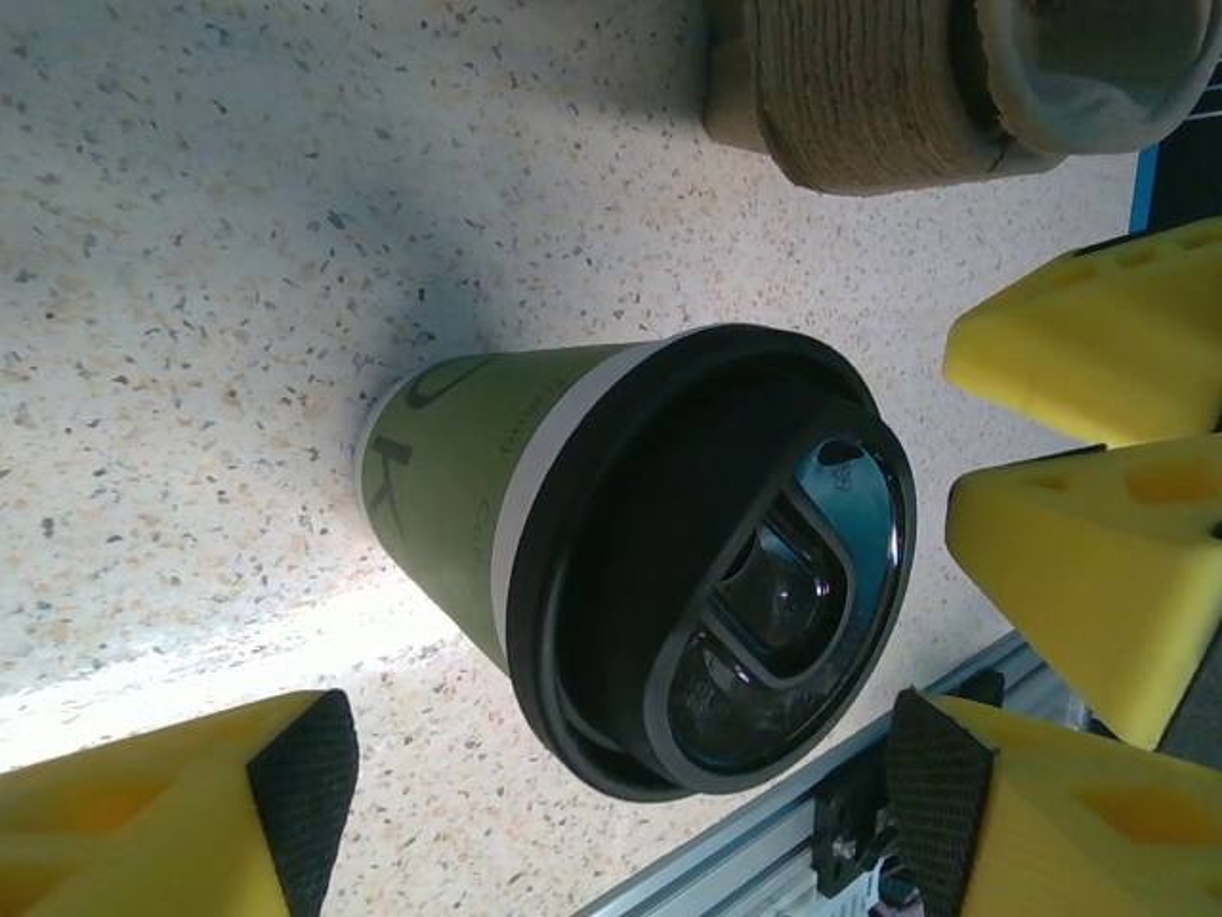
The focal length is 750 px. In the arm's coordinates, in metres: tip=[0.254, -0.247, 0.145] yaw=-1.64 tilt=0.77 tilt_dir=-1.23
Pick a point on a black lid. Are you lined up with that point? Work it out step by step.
Black lid: at (711, 568)
Going straight down, the gripper lands at: (524, 669)
Offset right in the image ≈ 0.019 m
Offset up in the image ≈ 0.017 m
Image right, in the arm's axes = (cos(yaw), sin(yaw)) = (cos(-1.64), sin(-1.64)) = (-0.069, -0.998)
Image up, in the arm's axes = (-sin(yaw), cos(yaw)) = (0.998, -0.069)
Move = offset right × image right + offset up × image up = 0.019 × (-0.069, -0.998) + 0.017 × (0.998, -0.069) = (0.016, -0.020) m
Target = tip + move = (0.254, -0.247) + (0.016, -0.020) = (0.270, -0.267) m
Length of the move = √(0.016² + (-0.020)²) = 0.026 m
Lined up (within 0.02 m)? 0.026 ≥ 0.02, so no
